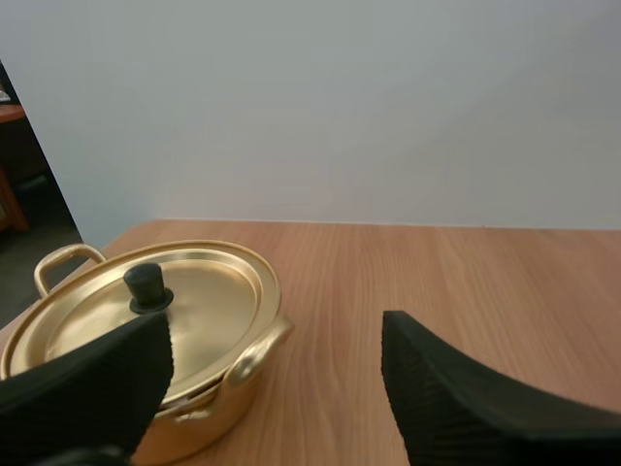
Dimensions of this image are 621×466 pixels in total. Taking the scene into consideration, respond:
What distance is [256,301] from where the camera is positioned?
25.4 centimetres

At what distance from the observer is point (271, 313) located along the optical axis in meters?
0.231

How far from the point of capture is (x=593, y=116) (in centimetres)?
40.0

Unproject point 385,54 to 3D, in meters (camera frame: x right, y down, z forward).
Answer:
(0.072, -0.188, 0.398)

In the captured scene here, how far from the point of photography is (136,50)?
42.8cm

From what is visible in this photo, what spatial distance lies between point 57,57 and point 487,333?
21.77 inches

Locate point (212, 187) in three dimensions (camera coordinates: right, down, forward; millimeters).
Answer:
(-140, -59, 507)

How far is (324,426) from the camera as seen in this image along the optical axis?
0.807 feet

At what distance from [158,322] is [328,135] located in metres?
0.372

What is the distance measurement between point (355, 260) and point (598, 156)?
297mm

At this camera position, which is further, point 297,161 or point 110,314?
point 297,161

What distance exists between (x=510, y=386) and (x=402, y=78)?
1.295 ft

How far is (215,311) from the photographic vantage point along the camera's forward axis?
0.814ft

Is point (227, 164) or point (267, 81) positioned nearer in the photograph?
point (267, 81)

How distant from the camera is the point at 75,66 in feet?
1.467

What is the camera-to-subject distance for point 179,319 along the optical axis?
0.786 ft
